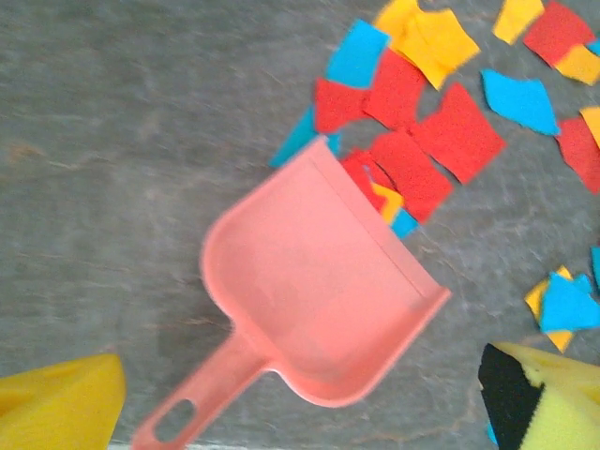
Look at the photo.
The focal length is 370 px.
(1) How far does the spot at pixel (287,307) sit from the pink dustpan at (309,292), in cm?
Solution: roughly 1.8 cm
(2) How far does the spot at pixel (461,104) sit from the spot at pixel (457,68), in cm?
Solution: roughly 3.1 cm
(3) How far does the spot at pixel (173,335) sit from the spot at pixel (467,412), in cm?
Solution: roughly 21.2 cm
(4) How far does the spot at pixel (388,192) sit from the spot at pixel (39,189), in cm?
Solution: roughly 23.0 cm
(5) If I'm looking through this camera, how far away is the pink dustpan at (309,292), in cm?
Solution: Roughly 24.9 cm.
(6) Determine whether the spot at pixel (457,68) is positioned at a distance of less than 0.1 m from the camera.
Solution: No
